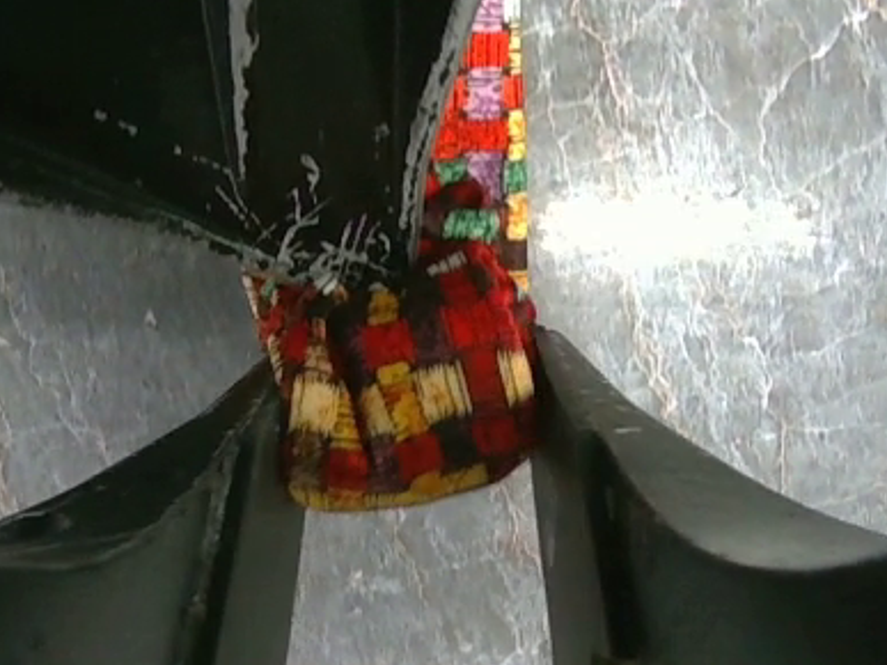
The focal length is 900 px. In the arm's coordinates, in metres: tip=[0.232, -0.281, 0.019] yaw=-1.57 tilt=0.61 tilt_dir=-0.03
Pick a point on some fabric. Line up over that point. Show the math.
Fabric: at (404, 374)
Where the gripper would land: (420, 352)
Error right in the image ≈ -0.002 m
Error up in the image ≈ 0.006 m, ignoring height (the point only appears below the landing spot because of the viewpoint)
Image right, in the arm's axes = (cos(yaw), sin(yaw)) = (cos(-1.57), sin(-1.57)) = (0.001, -1.000)
Image up, in the arm's axes = (-sin(yaw), cos(yaw)) = (1.000, 0.001)
Move = error right × image right + error up × image up = -0.002 × (0.001, -1.000) + 0.006 × (1.000, 0.001) = (0.006, 0.002) m
Target = tip + move = (0.232, -0.281) + (0.006, 0.002) = (0.238, -0.279) m
Distance to move = √(0.006² + 0.002²) = 0.006 m
Lined up before moving (within 0.02 m)? 0.006 < 0.02, so yes
